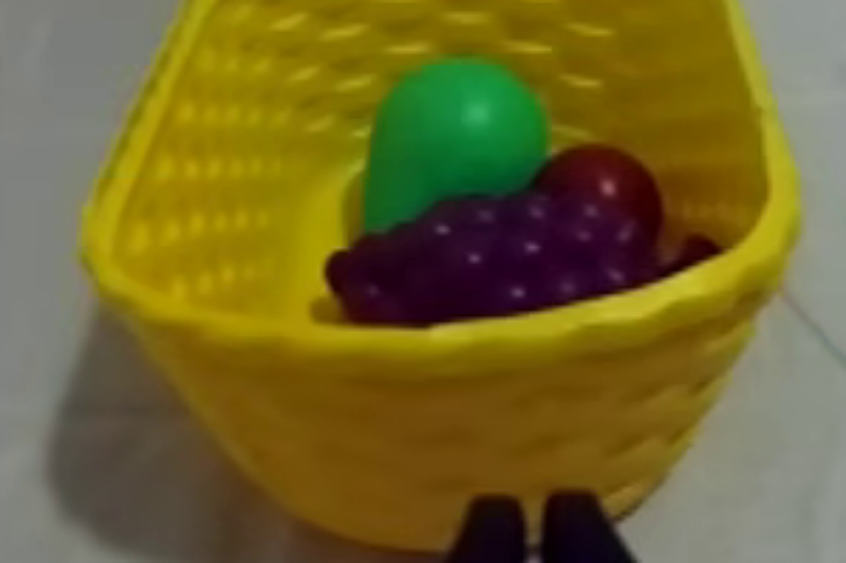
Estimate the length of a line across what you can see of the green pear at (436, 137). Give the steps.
Actual size ≈ 6.5 cm
Opposite edges: (368, 159), (540, 105)
Apparent size = √((540 − 368)² + (159 − 105)²) = 180 px
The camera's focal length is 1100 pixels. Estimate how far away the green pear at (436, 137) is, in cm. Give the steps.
Distance = focal length × actual size / apparent size = 1100 × 6.5 / 180 = 39.7 cm
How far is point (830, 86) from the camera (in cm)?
48.9
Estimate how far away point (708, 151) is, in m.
0.357
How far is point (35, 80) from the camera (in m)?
0.553
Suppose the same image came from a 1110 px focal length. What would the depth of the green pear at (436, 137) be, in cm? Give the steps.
Distance = focal length × actual size / apparent size = 1110 × 6.5 / 180 = 40.1 cm
